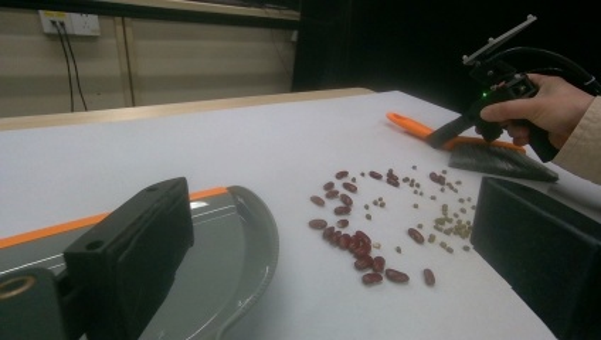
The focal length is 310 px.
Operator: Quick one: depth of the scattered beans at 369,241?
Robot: about 24.6 cm
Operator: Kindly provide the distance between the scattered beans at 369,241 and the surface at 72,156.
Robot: about 28.9 cm
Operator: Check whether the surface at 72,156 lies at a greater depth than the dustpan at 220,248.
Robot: yes
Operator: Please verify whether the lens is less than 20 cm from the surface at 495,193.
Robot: yes
